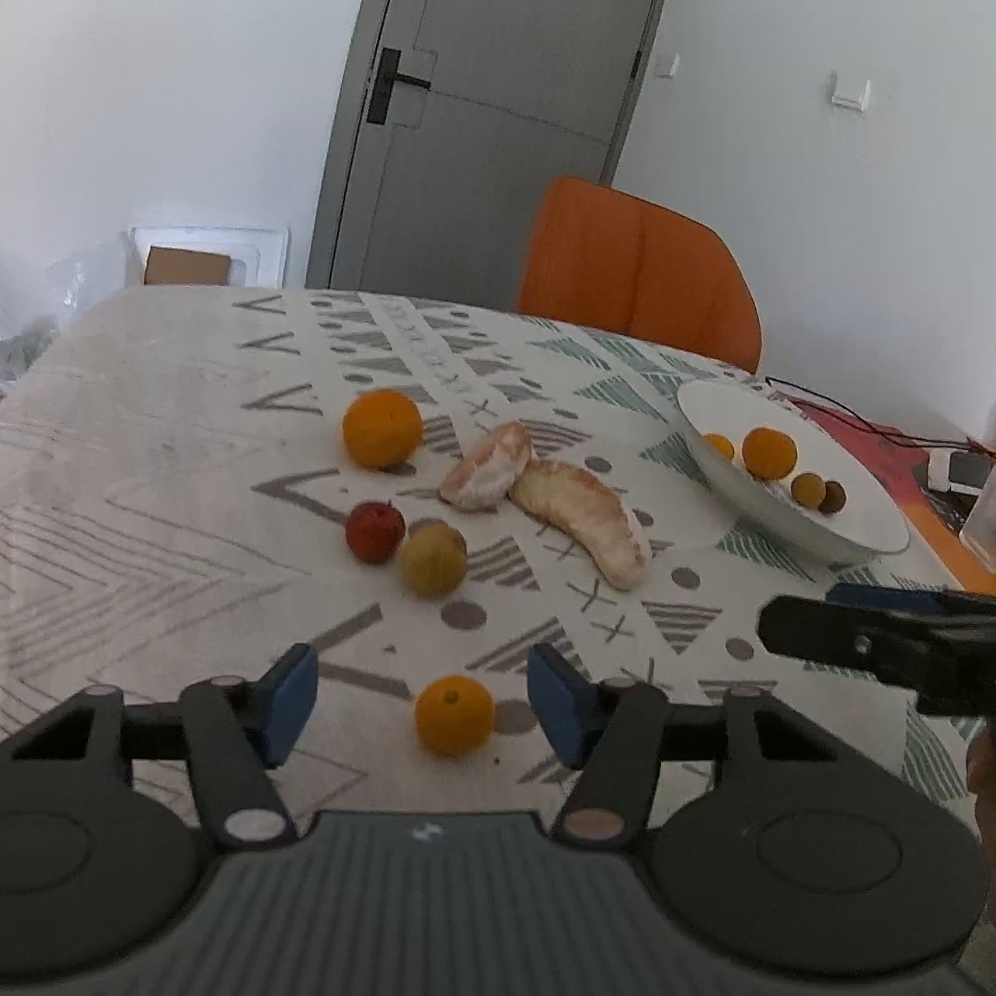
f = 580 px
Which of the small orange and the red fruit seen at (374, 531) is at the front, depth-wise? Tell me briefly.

The small orange.

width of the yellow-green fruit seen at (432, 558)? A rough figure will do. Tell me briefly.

About 3 centimetres.

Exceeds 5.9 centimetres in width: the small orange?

no

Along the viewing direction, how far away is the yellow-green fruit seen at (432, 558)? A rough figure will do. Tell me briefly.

Looks like 21 centimetres.

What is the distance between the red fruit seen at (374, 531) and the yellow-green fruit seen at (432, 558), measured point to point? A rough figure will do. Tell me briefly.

Approximately 3 centimetres.

